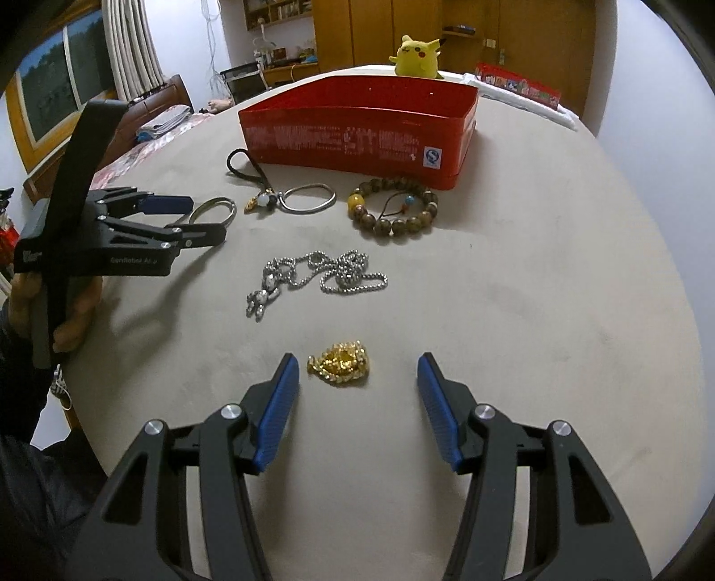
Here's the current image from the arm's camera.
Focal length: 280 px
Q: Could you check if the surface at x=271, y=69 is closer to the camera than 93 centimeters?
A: no
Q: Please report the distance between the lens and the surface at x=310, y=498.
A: 9.2 centimeters
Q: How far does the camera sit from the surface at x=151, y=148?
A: 142.0 centimeters
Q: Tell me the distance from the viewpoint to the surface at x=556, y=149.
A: 32.0 centimeters
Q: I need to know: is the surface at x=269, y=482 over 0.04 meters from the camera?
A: yes
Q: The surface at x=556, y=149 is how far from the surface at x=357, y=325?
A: 45.0 centimeters
